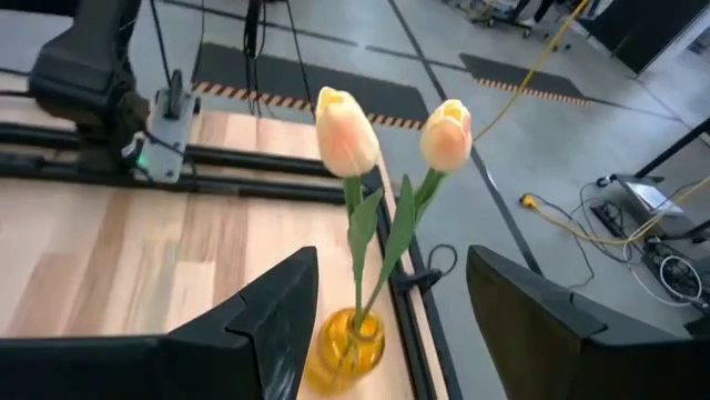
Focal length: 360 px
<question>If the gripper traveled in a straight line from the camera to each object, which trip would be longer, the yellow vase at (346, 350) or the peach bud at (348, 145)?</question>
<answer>the yellow vase</answer>
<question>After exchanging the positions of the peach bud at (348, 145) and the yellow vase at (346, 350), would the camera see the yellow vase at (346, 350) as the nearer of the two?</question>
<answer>yes</answer>
